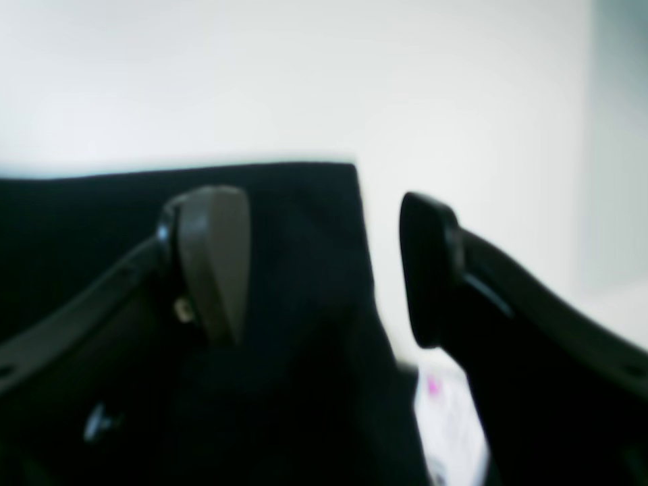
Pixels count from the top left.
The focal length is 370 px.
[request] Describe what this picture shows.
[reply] A blurry close-up shows two dark gripper fingers in front of a large black item, possibly cloth, on a pale surface, with a small patch of white and pink near the lower right.
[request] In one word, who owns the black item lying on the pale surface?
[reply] Unknown
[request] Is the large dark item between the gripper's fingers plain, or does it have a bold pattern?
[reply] It looks plain, with no bold pattern visible.
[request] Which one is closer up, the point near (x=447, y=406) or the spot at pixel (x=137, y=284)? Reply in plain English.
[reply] That would be the spot at pixel (x=137, y=284).
